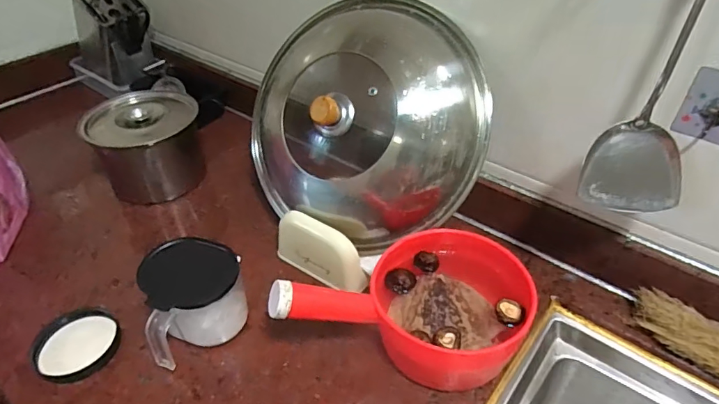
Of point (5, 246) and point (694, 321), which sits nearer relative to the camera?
point (694, 321)

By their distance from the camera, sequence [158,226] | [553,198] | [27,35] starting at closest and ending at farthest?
[553,198] → [158,226] → [27,35]

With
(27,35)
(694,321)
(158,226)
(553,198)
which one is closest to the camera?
(694,321)

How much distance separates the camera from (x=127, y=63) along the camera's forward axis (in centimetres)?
103.6

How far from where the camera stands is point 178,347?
552 millimetres

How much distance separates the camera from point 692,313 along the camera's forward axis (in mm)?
544

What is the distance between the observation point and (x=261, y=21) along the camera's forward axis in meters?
1.267

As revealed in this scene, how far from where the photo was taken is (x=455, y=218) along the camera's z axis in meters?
0.744

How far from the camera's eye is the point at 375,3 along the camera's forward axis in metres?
0.623

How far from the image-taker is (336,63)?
2.260 feet

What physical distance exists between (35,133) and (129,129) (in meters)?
0.480

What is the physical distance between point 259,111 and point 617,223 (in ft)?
1.664

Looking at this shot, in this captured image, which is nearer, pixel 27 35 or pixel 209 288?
pixel 209 288

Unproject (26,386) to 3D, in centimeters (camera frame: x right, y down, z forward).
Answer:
(-37.5, 20.8, 52.2)

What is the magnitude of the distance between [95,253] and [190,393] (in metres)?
0.300

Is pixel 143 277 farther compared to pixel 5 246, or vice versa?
pixel 5 246

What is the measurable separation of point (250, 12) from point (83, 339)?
960 millimetres

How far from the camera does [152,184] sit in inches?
30.51

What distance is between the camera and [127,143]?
74.9 cm

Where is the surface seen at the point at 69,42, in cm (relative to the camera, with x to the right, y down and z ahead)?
(-68.6, -37.8, 109.7)

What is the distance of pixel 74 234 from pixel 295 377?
0.438 metres

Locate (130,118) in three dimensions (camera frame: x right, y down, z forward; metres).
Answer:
(-0.370, -0.135, 0.750)

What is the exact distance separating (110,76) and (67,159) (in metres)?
0.229
